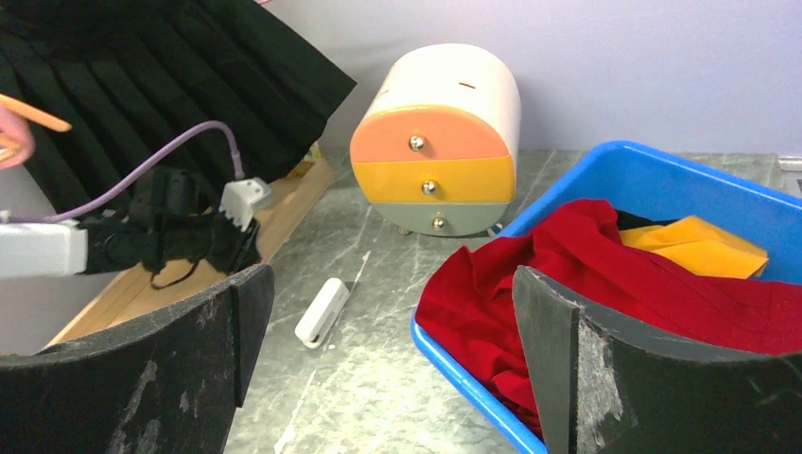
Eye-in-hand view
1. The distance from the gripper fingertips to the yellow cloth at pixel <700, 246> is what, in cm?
About 43.1 cm
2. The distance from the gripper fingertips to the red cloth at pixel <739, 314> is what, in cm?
About 39.0 cm
